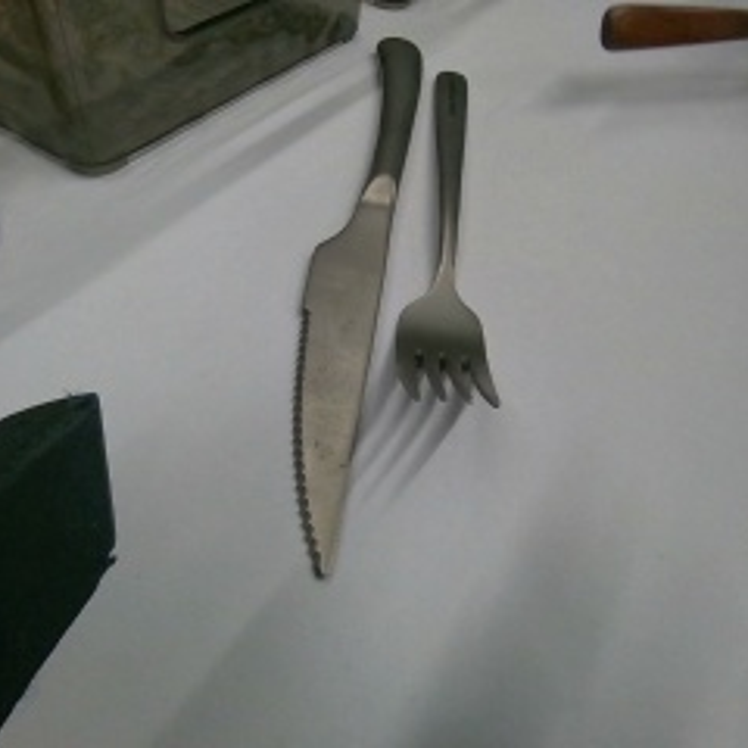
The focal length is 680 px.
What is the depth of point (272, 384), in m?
0.164
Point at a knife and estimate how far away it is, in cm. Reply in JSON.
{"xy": [347, 269], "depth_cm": 19.0}
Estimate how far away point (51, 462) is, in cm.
7.5
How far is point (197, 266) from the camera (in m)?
0.187
